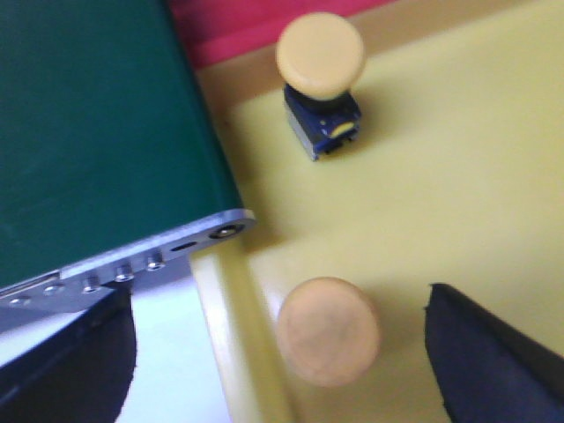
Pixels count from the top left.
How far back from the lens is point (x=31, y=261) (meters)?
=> 0.178 meters
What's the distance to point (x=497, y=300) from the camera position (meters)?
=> 0.227 meters
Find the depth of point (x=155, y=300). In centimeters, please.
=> 24.1 centimeters
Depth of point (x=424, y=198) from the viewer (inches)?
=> 9.6 inches
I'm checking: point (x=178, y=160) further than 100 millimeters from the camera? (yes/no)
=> yes
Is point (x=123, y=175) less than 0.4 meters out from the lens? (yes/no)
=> yes
